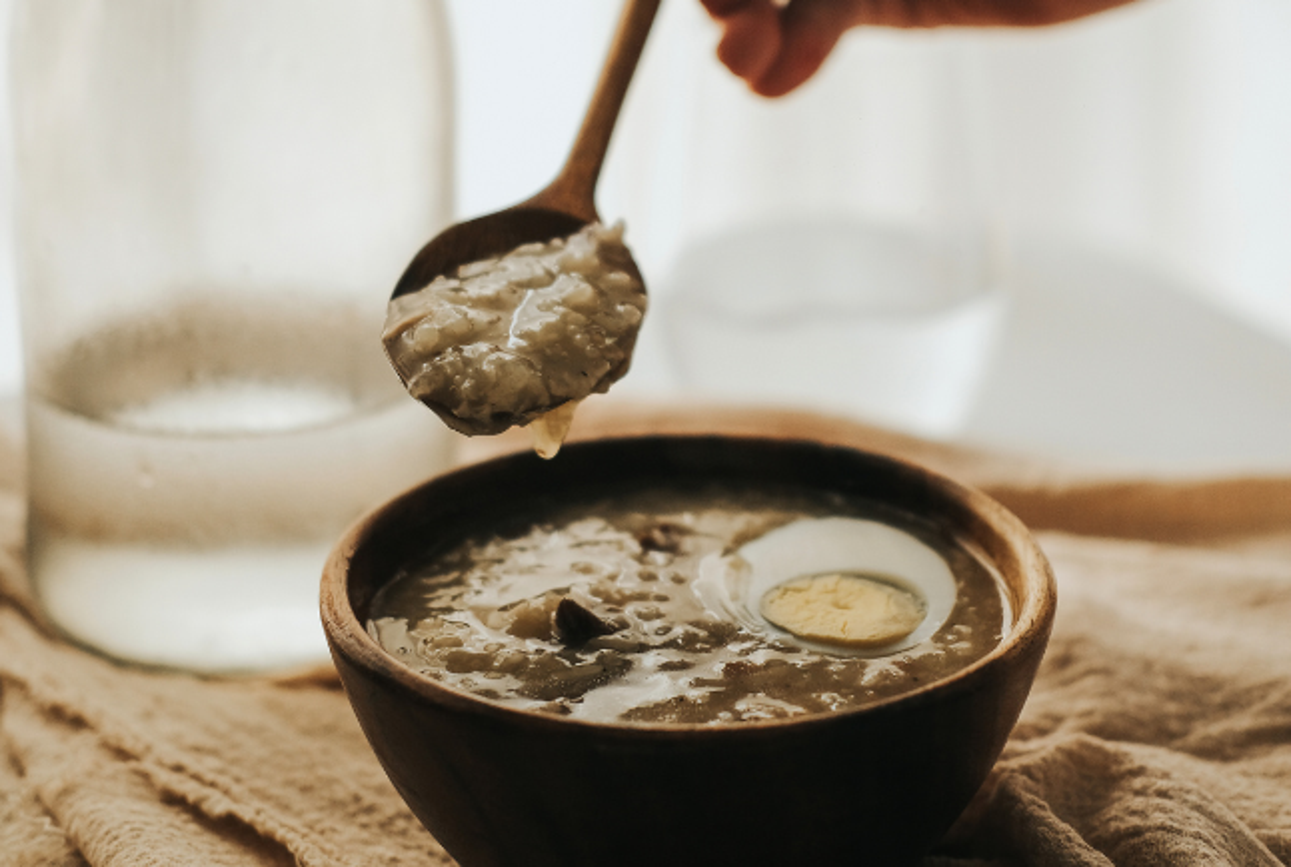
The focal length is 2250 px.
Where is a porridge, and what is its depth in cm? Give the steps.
Position in the image: (698, 606)
Edges: (368, 624), (1004, 600)
Span in the image = sqrt((1004 - 368)^2 + (624 - 600)^2) = 636 px
Real span: about 12.9 cm
Depth = focal length * real span / span in the image = 2250 * 12.9 / 636 = 45.6 cm
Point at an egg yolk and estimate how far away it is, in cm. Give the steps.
Position in the image: (844, 610)
Edges: (762, 604), (924, 616)
Span in the image = sqrt((924 - 762)^2 + (616 - 604)^2) = 162 px
Real span: about 3.3 cm
Depth = focal length * real span / span in the image = 2250 * 3.3 / 162 = 45.8 cm
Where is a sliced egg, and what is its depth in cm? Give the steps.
Position in the image: (834, 586)
Edges: (698, 578), (954, 592)
Span in the image = sqrt((954 - 698)^2 + (592 - 578)^2) = 256 px
Real span: about 5.3 cm
Depth = focal length * real span / span in the image = 2250 * 5.3 / 256 = 46.6 cm
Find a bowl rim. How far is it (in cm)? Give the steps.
Position in the image: (482, 710)
Edges: (326, 620), (1052, 590)
Span in the image = sqrt((1052 - 326)^2 + (620 - 590)^2) = 727 px
Real span: about 13.5 cm
Depth = focal length * real span / span in the image = 2250 * 13.5 / 727 = 41.8 cm
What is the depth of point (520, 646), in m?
0.441
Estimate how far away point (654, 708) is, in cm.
41.6
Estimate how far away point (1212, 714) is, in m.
0.502
